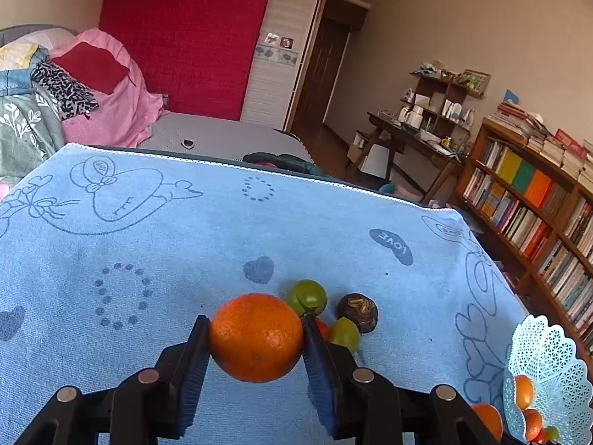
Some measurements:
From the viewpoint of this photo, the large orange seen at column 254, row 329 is 10.2 cm away.
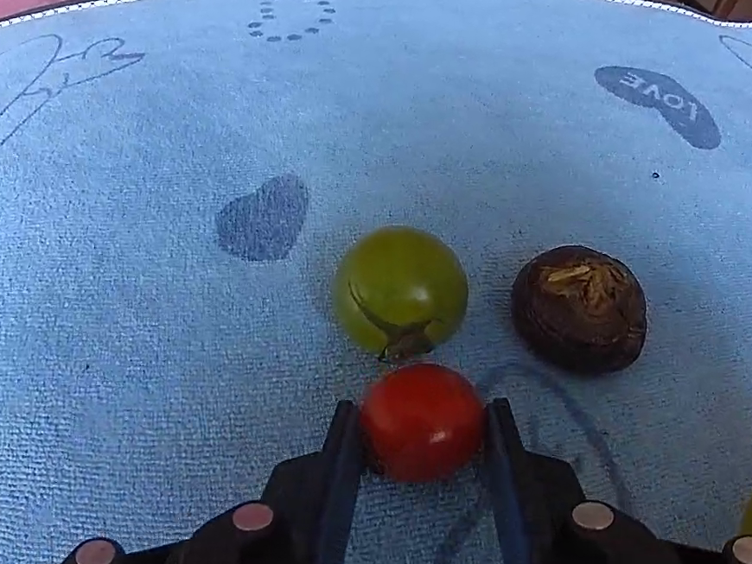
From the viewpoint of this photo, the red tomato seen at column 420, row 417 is 11.2 cm away.
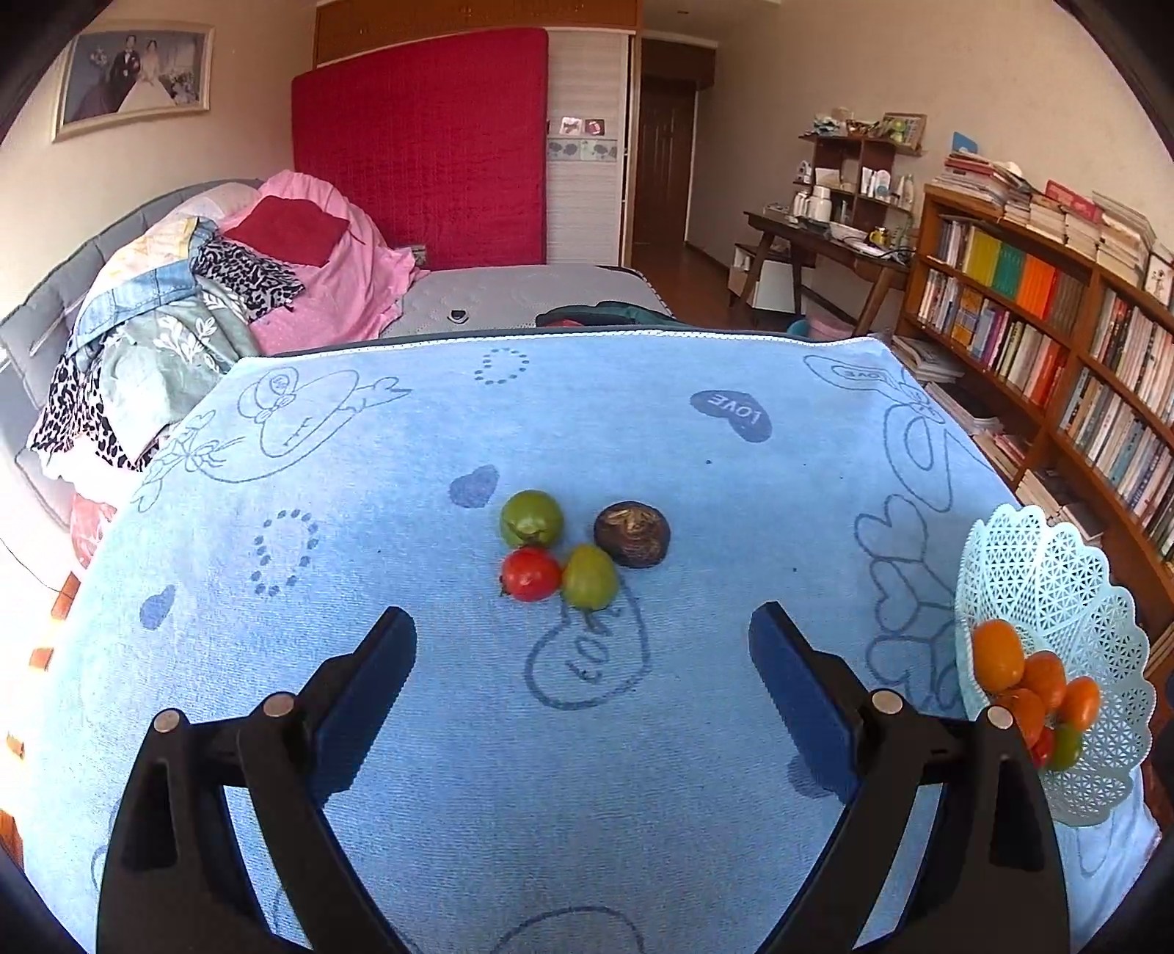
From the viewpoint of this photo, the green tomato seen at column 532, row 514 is 23.2 cm away.
